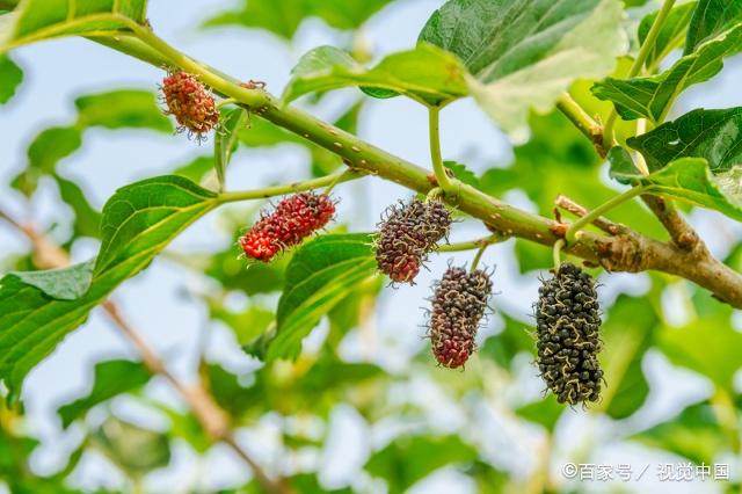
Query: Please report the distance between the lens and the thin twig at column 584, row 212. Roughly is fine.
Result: About 33 centimeters.
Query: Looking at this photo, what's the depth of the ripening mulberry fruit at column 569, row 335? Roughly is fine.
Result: About 30 centimeters.
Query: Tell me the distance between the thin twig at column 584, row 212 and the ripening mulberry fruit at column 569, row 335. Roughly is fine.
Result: About 4 centimeters.
